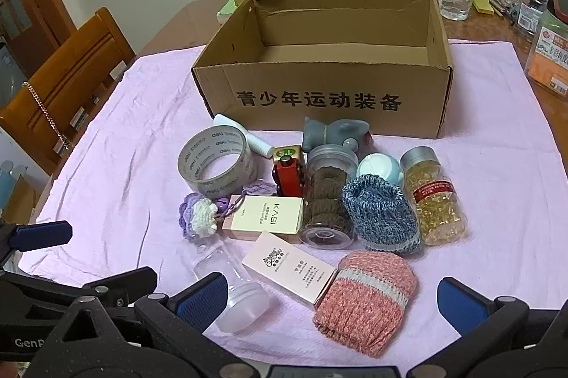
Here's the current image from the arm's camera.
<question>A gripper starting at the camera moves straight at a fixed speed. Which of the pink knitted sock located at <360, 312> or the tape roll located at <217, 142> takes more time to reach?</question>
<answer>the tape roll</answer>
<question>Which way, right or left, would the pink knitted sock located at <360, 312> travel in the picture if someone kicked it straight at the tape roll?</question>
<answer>left</answer>
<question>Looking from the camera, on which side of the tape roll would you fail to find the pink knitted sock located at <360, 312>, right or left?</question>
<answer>left</answer>
